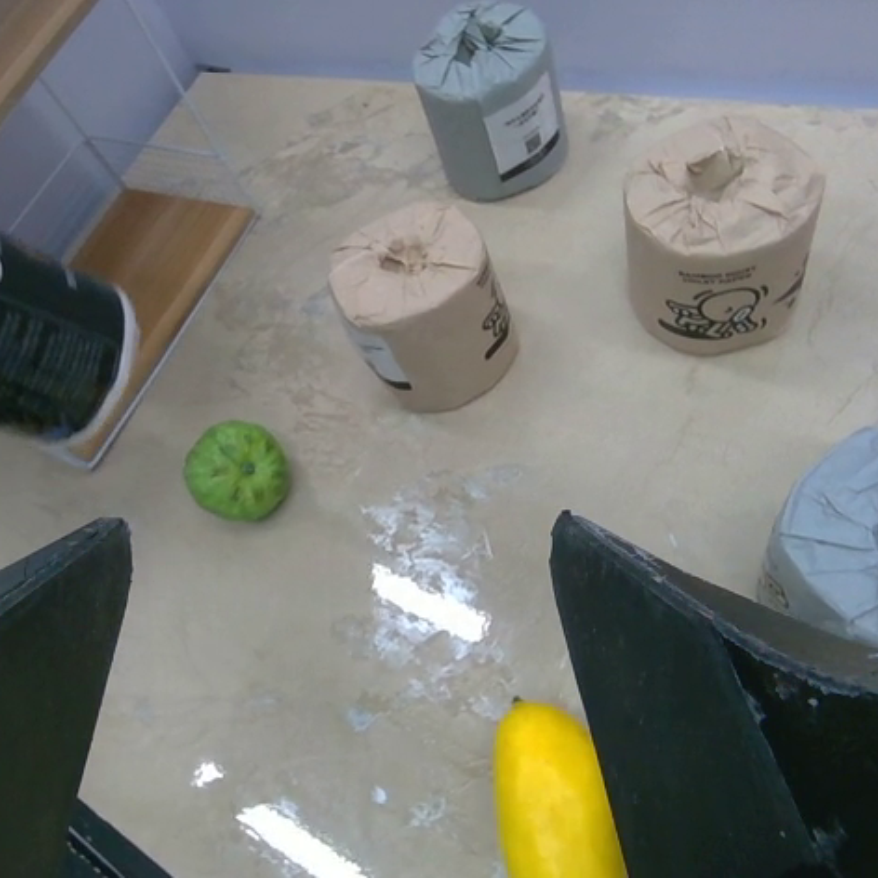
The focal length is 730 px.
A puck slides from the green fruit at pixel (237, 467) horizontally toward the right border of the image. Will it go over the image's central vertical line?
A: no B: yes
B
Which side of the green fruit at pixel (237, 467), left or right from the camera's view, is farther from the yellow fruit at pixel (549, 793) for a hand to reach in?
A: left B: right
A
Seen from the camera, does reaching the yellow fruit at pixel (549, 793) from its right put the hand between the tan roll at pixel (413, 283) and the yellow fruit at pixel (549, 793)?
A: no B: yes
A
